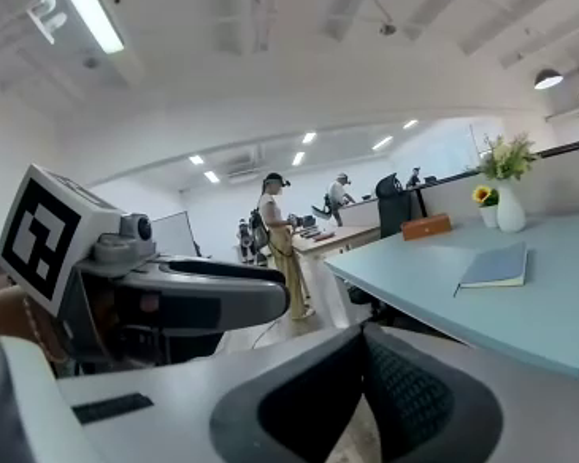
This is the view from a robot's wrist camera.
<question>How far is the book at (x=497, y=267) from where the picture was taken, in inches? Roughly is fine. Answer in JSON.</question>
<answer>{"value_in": 17}</answer>
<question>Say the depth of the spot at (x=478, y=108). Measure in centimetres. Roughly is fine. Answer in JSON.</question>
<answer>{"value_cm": 318}</answer>
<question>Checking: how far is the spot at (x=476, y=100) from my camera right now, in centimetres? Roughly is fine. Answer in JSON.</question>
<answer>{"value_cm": 316}</answer>
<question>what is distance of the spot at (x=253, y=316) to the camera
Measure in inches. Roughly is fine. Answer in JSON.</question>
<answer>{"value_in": 6}</answer>
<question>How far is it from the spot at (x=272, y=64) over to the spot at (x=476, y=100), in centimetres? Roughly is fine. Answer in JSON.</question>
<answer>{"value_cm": 377}</answer>
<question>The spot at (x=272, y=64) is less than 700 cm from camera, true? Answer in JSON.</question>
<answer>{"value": true}</answer>
